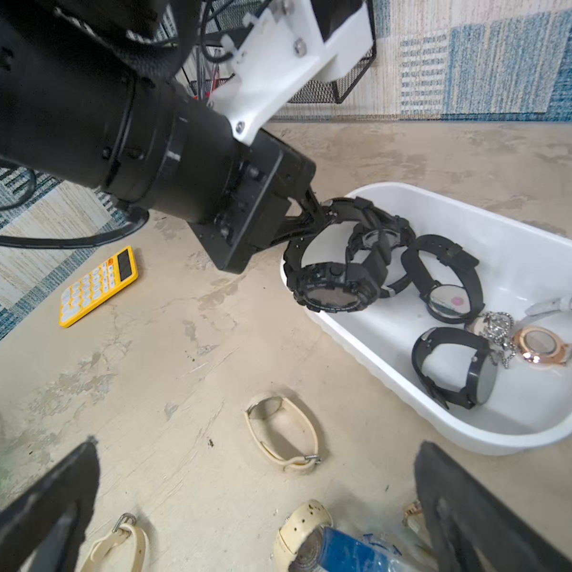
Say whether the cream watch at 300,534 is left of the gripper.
no
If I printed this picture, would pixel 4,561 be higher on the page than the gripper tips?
no
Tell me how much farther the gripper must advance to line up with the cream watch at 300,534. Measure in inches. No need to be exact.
around 2 inches
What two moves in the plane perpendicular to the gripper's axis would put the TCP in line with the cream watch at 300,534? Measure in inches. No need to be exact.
right by 1 inch / down by 5 inches
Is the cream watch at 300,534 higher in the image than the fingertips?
no
